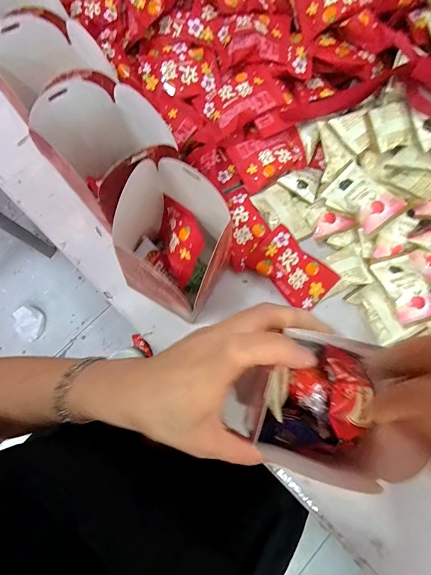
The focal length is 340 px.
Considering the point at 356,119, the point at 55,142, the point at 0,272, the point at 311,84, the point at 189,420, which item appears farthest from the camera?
the point at 0,272

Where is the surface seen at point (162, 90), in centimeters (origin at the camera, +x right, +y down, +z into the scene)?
(-5.6, -20.7, 35.3)

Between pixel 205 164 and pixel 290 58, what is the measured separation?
135 mm

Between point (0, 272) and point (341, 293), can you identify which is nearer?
point (341, 293)

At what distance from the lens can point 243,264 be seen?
0.338 m

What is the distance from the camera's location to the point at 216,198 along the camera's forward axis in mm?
244

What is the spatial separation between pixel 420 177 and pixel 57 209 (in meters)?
0.359

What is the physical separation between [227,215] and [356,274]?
16.0cm

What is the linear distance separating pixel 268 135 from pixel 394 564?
40.2cm

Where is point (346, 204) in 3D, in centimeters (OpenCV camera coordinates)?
(12.3, -7.7, 31.5)

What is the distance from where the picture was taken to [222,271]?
1.112 ft

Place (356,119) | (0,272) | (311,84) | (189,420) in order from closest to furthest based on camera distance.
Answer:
1. (189,420)
2. (356,119)
3. (311,84)
4. (0,272)

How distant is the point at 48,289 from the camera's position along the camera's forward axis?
3.588 feet

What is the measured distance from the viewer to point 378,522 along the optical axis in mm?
285

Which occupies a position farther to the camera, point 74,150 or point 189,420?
point 74,150

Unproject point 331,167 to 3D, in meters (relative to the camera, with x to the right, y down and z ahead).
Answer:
(0.113, -0.116, 0.326)

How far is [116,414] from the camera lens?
0.768ft

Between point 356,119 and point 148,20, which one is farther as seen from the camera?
point 148,20

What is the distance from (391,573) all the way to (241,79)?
1.528 feet

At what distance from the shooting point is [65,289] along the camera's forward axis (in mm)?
1090

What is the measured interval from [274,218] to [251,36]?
0.175 metres

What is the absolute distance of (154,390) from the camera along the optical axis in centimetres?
22.4

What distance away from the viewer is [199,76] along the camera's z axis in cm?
34.8
